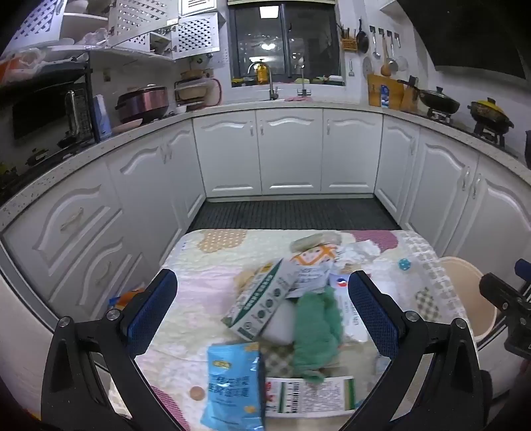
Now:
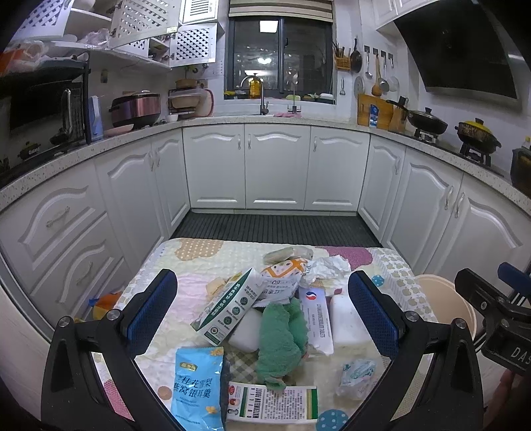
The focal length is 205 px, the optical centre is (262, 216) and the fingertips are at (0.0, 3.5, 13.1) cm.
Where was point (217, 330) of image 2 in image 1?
[251, 324]
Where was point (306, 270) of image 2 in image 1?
[336, 256]
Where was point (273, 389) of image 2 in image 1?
[311, 382]
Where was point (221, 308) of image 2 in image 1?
[254, 301]
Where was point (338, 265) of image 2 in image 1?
[368, 250]
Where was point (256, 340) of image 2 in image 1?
[290, 333]
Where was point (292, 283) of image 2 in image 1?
[323, 271]
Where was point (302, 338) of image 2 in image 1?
[338, 328]
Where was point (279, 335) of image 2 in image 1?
[315, 326]
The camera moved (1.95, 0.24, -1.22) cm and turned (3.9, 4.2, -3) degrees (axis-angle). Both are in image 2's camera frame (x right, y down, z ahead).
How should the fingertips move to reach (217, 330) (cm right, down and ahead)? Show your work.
Same point in image 1: (251, 324)
Lens distortion: too large to triangulate
Depth by eye ≈ 22.3 cm
Right of the camera ≈ -5.6 cm
Down from the camera ≈ 14.2 cm
From the fingertips = (right, down, depth) − fingertips = (-5.6, 14.2, 22.3) − (0.0, 3.5, 13.1) = (-5.6, 10.7, 9.2) cm
Would closing now pinch that exact spot? no
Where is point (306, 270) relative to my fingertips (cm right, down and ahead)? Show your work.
Same point in image 1: (336, 256)
Lens distortion: too large to triangulate
Depth by eye ≈ 32.5 cm
Right of the camera ≈ 7.2 cm
Down from the camera ≈ 8.9 cm
From the fingertips = (right, down, depth) − fingertips = (7.2, 8.9, 32.5) − (0.0, 3.5, 13.1) = (7.2, 5.4, 19.4) cm
Would closing now pinch that exact spot? no
